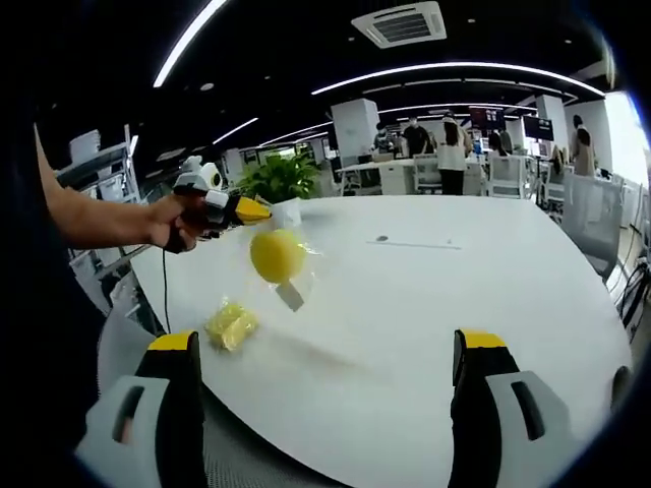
Prompt: I'd like the distance from the camera to the point at (181,275). I need it in mm.
Response: 689

Prompt: I'd like the distance from the camera to the point at (172,234). I need it in mm.
Response: 275

Prompt: I'd like the distance from the camera to the point at (157,209). I need it in mm.
Response: 249

